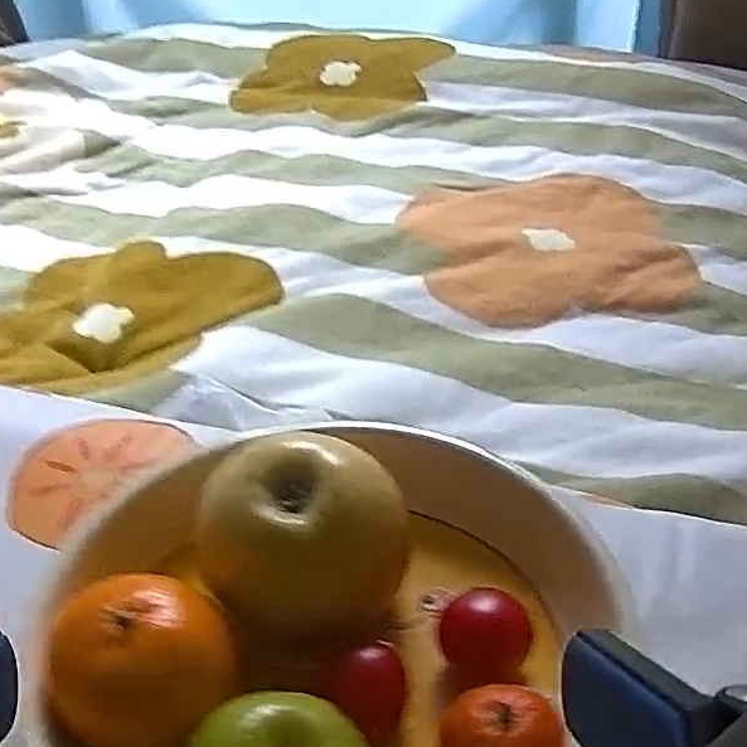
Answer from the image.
To push the small mandarin at (x=501, y=743) off the nearer of the photo's left and right edges, which side of it do I poke, left or right?
left
After spinning the image half a turn, is the cream bowl at (x=586, y=546) on the right-hand side?
no
